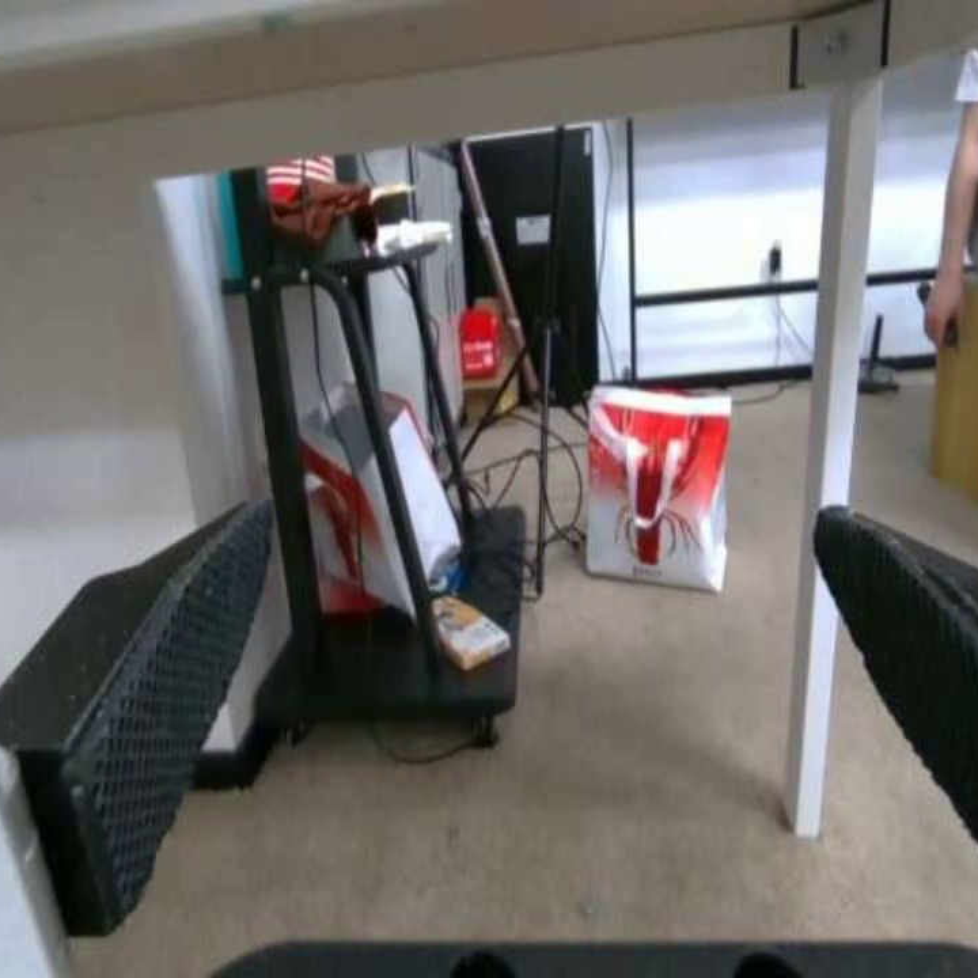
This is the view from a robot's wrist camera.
Tell me if the red-and-white lobster-print bag would slide into a 0.21 m opening without touching the sides. (Y/N)
Answer: N
Distance of the red-and-white lobster-print bag from the lens in m?
Answer: 1.36 m
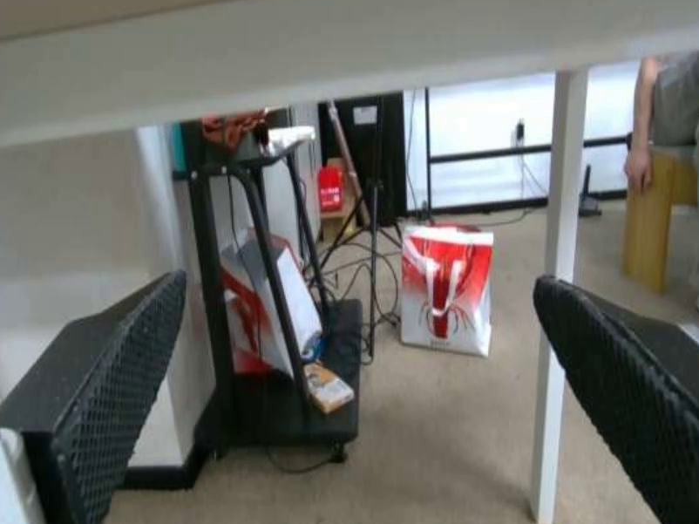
Distance of the red-and-white lobster-print bag from the lens in m?
Answer: 1.34 m
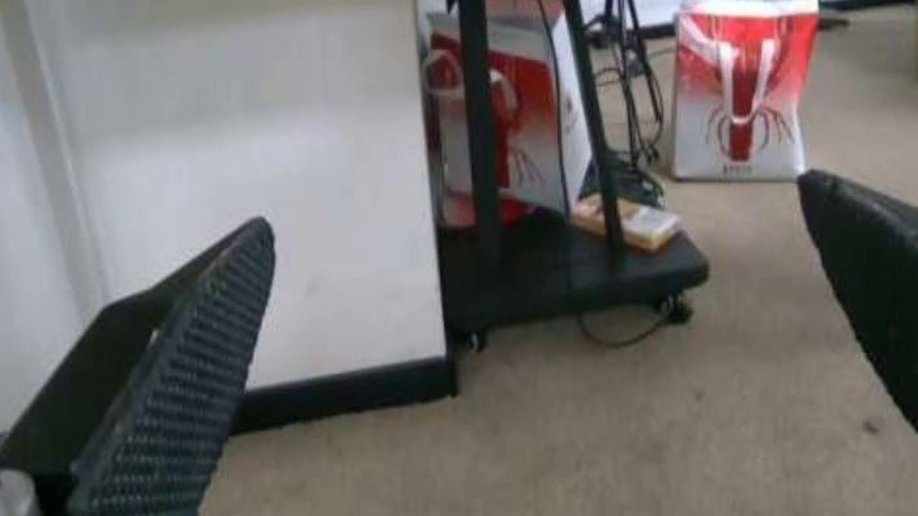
Distance of the red-and-white lobster-print bag at (742, 51) from the lens in m?
Answer: 1.37 m
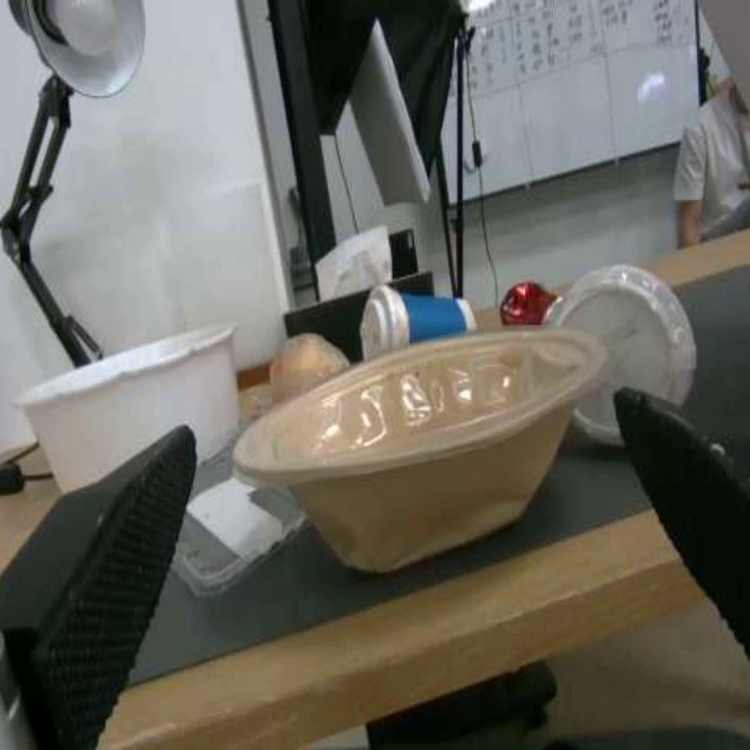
Distance of the tan bowl from the lens in m?
Answer: 0.21 m
